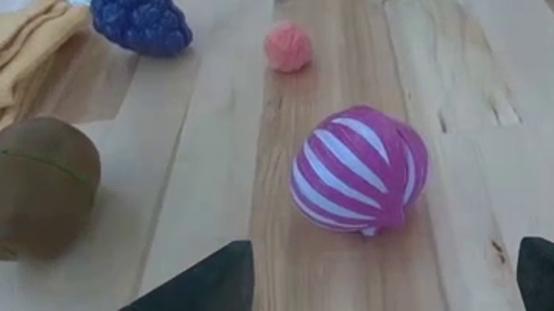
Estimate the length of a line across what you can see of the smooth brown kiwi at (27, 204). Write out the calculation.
Real span ~ 6.1 cm
Endpoints: (27, 118), (27, 255)
Apparent span = 255 - 118 = 137 px
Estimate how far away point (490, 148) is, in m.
0.235
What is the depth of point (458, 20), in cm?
31.3
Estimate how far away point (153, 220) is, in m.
0.234
